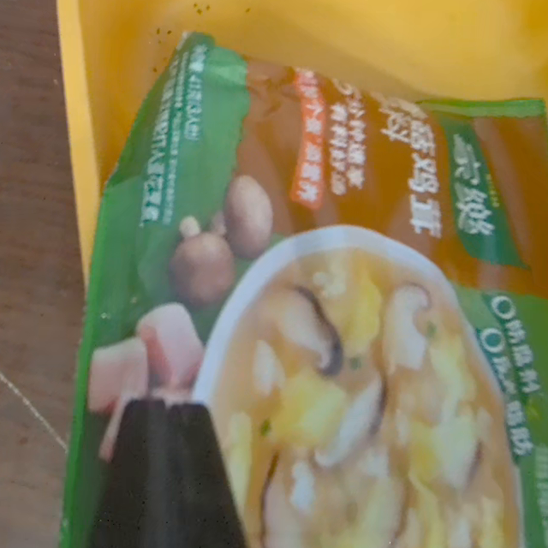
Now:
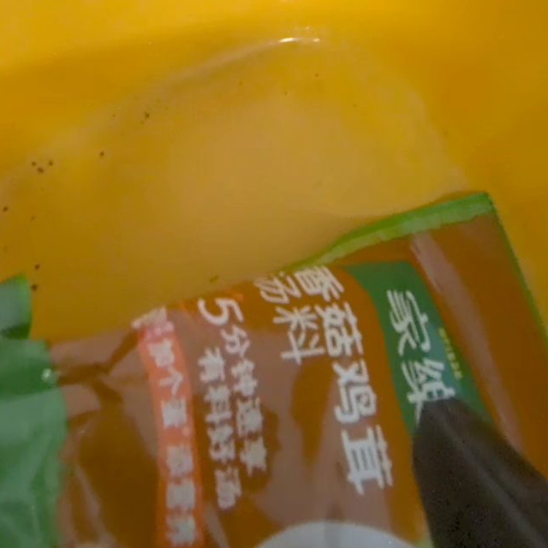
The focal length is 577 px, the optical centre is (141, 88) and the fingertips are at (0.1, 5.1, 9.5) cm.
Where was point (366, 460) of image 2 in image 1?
[425, 216]
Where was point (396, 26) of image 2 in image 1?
out of view
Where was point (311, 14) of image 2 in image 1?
out of view
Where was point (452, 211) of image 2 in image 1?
[512, 108]
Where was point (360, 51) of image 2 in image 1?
out of view
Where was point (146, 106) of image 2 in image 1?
out of view
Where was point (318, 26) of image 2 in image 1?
out of view
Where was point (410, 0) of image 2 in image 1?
out of view
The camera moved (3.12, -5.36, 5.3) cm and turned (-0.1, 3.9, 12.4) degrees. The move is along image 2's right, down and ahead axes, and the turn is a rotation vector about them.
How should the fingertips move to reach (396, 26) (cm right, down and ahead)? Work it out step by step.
Same point in image 1: out of view, so can't triangulate
Depth by eye ~ 16.2 cm
Right of the camera ~ 7.1 cm
Down from the camera ~ -1.6 cm
From the fingertips = (right, down, depth) - fingertips = (7.1, -1.6, 16.2) - (0.1, 5.1, 9.5) = (7.0, -6.7, 6.7) cm
Is that point where the fingertips would close? no
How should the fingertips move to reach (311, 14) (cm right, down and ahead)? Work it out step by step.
Same point in image 1: out of view, so can't triangulate
Depth by eye ~ 17.1 cm
Right of the camera = (x - centre x) * depth / focal length = (311 - 141) * 17.1 / 577 = 5.0 cm
Down from the camera = (y - centre y) * depth / focal length = (14 - 88) * 17.1 / 577 = -2.2 cm
From the fingertips = (right, down, depth) - fingertips = (5.0, -2.2, 17.1) - (0.1, 5.1, 9.5) = (4.9, -7.3, 7.6) cm
Is that point where the fingertips would close? no
